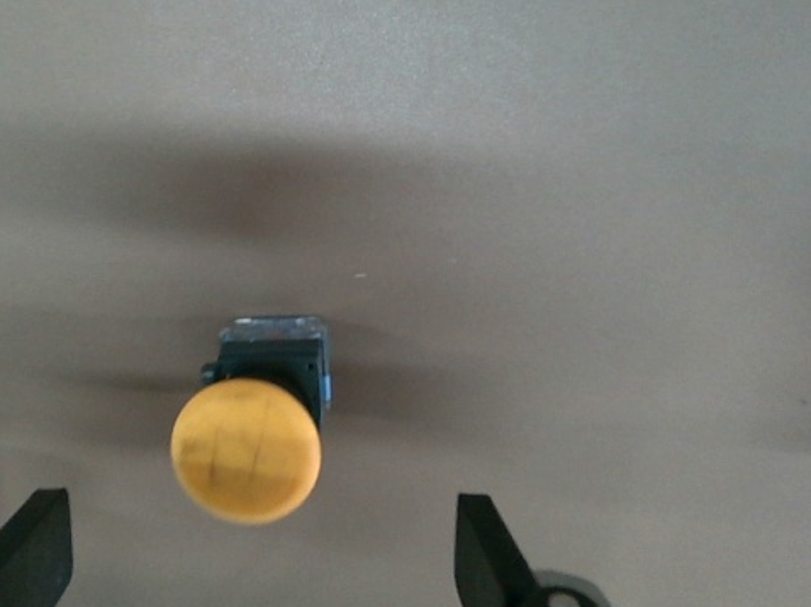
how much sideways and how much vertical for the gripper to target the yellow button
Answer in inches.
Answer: 0.2 inches left / 0.7 inches up.
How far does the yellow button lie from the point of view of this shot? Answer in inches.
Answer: ~6.4 inches.
